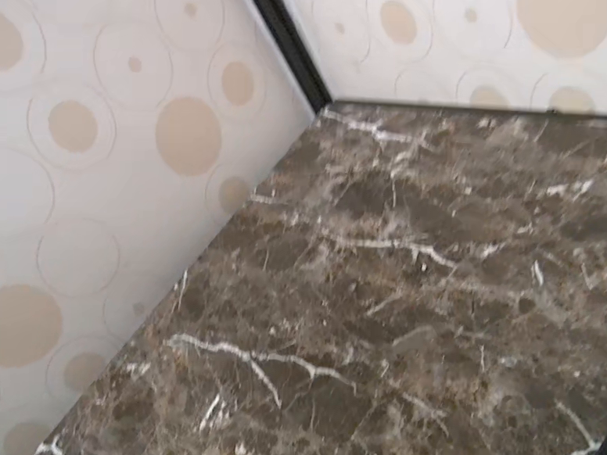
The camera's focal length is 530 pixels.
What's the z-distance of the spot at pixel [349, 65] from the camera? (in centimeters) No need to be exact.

Estimated at 85 centimeters.

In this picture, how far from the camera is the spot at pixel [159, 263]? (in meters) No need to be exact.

0.82 meters from the camera.

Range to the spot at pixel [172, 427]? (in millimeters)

I'd say 578 millimeters.

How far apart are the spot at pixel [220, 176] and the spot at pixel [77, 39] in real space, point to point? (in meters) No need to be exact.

Around 0.25 meters.

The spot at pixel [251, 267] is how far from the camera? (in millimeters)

It's 702 millimeters away.

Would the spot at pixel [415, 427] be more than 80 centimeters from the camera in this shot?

no

